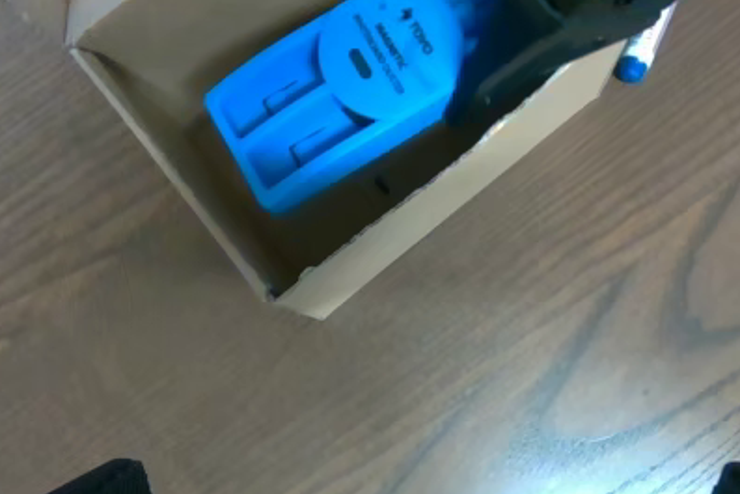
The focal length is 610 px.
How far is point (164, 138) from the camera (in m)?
0.26
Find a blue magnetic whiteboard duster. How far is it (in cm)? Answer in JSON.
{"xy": [342, 92], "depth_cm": 21.9}
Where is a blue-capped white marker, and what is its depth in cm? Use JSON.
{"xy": [636, 62], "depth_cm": 31.5}
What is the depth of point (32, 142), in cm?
34.5
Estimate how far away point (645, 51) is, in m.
0.32
